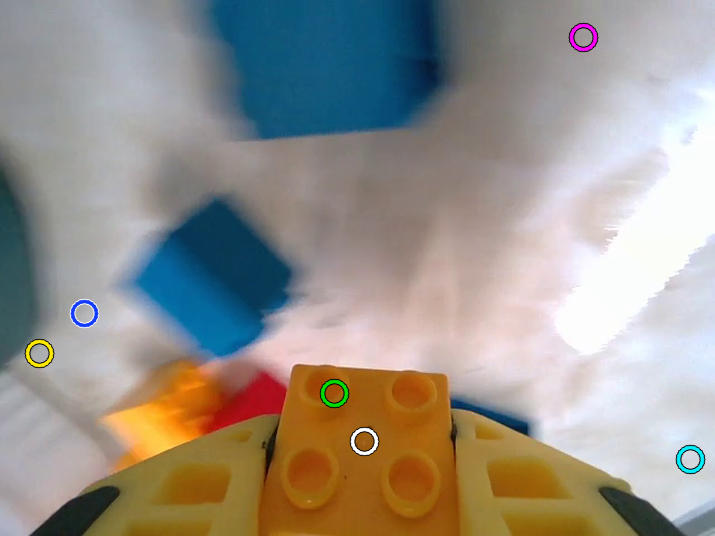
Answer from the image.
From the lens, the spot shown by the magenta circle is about 3.4 inches away.
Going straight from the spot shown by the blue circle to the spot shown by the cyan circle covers 10.3 inches.
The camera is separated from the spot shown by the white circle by 2.9 inches.
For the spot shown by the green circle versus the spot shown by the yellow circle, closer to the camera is the spot shown by the green circle.
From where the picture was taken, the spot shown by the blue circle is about 8.8 inches away.
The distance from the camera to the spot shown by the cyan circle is 5.3 inches.
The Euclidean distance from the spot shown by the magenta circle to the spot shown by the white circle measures 3.5 inches.
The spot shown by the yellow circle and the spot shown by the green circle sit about 10.8 inches from each other.
